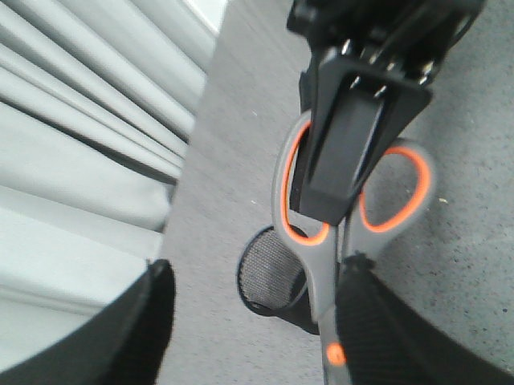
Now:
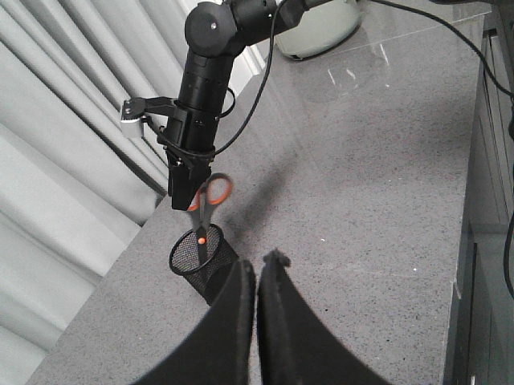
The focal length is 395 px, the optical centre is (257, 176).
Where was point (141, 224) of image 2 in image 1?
[159, 229]
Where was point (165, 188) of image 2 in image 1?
[177, 177]
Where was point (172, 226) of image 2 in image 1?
[205, 225]
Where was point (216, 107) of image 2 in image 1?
moved
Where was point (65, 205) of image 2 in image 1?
[59, 243]
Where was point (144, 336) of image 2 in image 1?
out of view
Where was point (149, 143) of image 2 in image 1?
[138, 126]
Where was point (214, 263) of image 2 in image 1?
hidden
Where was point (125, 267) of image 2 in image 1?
hidden
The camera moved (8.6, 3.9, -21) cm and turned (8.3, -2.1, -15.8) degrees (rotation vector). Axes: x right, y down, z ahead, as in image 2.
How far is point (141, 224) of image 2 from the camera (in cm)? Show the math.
In image 1: (159, 229)
Lens distortion: small
Without the rotation = (159, 229) rotated by (-8.3, 2.1, 15.8) degrees = (153, 260)
Disparity in y = 260 − 224 = 36 px
Pixels from centre = 260 − 176 = 84 px
Depth = (focal length × move down − pixels from centre × move ahead) / disparity = (395 × 3.9 − 84 × (-21)) / 36 = (1540.5 − (-1764)) / 36 = 3304.5 / 36 = 91.8 cm
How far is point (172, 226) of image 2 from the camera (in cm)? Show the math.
In image 1: (205, 225)
Lens distortion: small
Without the rotation = (205, 225) rotated by (-8.3, 2.1, 15.8) degrees = (199, 269)
Disparity in y = 269 − 226 = 43 px
Pixels from centre = 269 − 176 = 93 px
Depth = (focal length × move down − pixels from centre × move ahead) / disparity = (395 × 3.9 − 93 × (-21)) / 43 = (1540.5 − (-1953)) / 43 = 3493.5 / 43 = 81.2 cm
